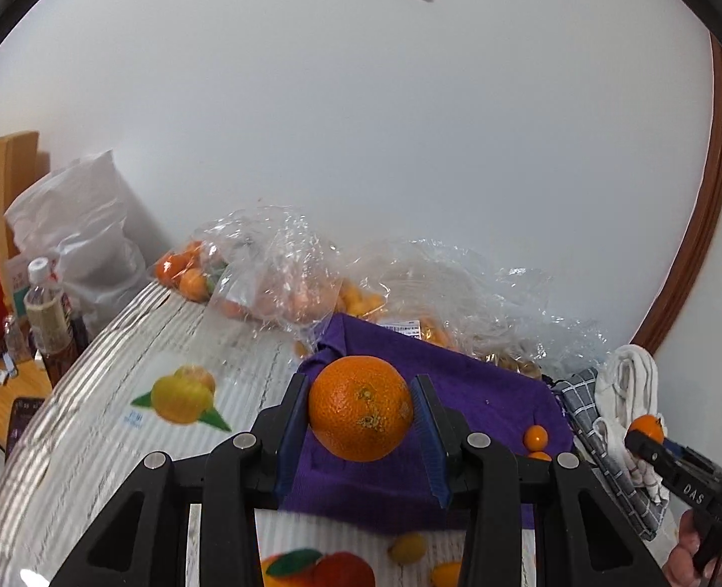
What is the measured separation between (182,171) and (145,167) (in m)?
0.079

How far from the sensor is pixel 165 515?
46 mm

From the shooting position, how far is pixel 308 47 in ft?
1.027

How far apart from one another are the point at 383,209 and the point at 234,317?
0.796 feet

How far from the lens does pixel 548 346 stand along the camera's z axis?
37.2cm

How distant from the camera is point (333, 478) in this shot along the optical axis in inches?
6.87

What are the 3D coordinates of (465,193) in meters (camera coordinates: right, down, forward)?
(0.149, -0.143, 0.406)

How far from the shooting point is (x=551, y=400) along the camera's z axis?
0.359m

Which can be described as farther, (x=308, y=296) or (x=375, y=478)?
(x=308, y=296)

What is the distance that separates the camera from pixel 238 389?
0.822 ft

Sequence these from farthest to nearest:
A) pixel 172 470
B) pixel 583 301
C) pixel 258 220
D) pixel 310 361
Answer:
pixel 583 301 → pixel 258 220 → pixel 310 361 → pixel 172 470

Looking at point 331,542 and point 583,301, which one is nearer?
point 331,542

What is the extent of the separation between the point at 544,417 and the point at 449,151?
15.35 inches

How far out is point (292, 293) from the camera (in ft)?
1.082

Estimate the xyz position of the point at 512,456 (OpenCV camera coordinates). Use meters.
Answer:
(0.040, 0.042, 0.066)

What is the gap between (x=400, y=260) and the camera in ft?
1.325

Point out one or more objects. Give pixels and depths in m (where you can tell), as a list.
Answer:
- bottle (48, 312)
- purple towel (491, 402): 0.356 m

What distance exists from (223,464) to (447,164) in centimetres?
42.3
